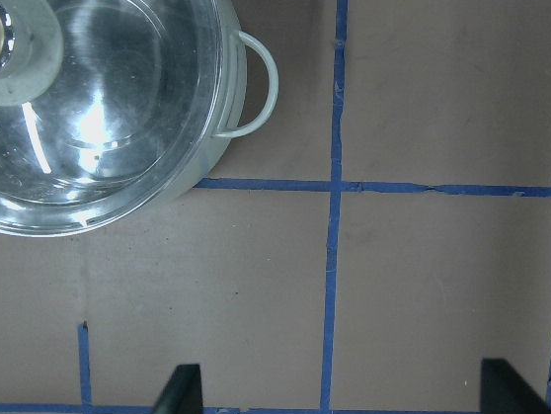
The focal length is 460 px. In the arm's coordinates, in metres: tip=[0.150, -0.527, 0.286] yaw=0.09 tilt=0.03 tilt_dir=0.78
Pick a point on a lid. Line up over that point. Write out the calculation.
Lid: at (105, 97)
Spot straight below the gripper: (311, 238)
Error right in the picture ≈ -0.160 m
Error up in the picture ≈ 0.126 m
Picture right, in the arm's axes = (cos(yaw), sin(yaw)) = (cos(0.09), sin(0.09)) = (0.996, 0.090)
Picture up, in the arm's axes = (-sin(yaw), cos(yaw)) = (-0.090, 0.996)
Move = error right · picture right + error up · picture up = -0.160 · (0.996, 0.090) + 0.126 · (-0.090, 0.996) = (-0.171, 0.111) m
Goal = tip + move = (0.150, -0.527) + (-0.171, 0.111) = (-0.021, -0.416) m
Distance to move = √((-0.171)² + 0.111²) = 0.204 m
Lined up before moving (within 0.02 m)? 0.204 ≥ 0.02, so no
